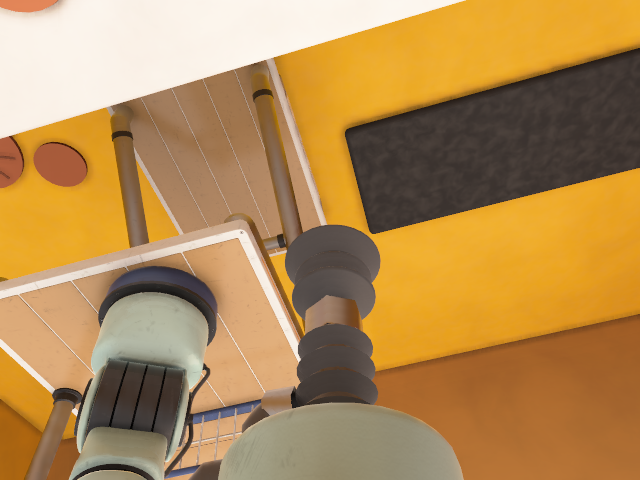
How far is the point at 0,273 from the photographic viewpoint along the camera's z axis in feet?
6.342

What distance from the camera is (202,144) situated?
4.886ft

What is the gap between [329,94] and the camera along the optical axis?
1.563m

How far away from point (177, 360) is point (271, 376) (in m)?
0.281

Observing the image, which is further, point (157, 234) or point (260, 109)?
point (157, 234)

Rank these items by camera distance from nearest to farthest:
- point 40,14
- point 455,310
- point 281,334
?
1. point 40,14
2. point 281,334
3. point 455,310

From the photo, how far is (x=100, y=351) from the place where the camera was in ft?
2.073

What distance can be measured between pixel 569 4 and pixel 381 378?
5.964 ft

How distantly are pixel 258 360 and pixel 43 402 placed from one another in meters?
2.193

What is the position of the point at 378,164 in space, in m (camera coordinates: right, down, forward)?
(0.208, -0.268, 1.694)

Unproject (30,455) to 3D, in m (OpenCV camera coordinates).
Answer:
(-1.540, 1.147, 2.538)

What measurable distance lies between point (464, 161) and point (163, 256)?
129.5 centimetres

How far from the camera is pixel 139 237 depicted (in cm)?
127.9

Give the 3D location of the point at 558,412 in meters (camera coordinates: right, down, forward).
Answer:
(1.057, 0.764, 2.113)

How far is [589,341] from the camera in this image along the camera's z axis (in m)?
2.330

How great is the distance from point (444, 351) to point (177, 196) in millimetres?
1578

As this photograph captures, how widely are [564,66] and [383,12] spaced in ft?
3.765

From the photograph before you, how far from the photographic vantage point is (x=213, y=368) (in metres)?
0.864

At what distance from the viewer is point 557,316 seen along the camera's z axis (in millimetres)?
2341

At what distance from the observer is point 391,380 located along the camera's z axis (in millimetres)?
2451

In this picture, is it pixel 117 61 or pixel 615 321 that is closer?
pixel 117 61

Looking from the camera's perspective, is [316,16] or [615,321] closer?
[316,16]

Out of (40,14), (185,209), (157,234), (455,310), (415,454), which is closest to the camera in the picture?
(415,454)
